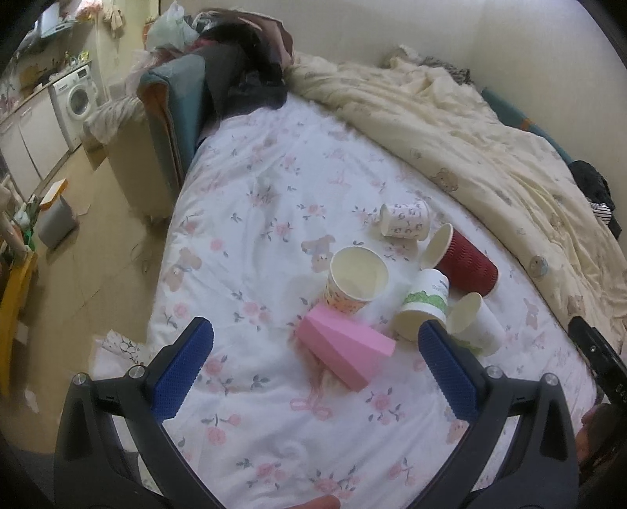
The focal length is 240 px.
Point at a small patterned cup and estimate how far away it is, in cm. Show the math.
Location: (406, 221)
Edges: (405, 204), (405, 239)
Size in the image = 239 − 204 = 35 px
Real size ≈ 5.4 cm
Depth = focal length × real size ÷ size in the image = 240 × 5.4 ÷ 35 = 37.0 cm
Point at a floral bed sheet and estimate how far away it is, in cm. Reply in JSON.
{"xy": [255, 204], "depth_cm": 37.4}
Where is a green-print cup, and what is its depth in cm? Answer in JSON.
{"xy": [421, 305], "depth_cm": 24.7}
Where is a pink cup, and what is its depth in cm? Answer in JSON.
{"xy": [345, 349], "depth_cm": 21.7}
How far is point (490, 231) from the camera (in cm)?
42.0
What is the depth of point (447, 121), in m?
0.634
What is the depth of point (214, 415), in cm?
19.2
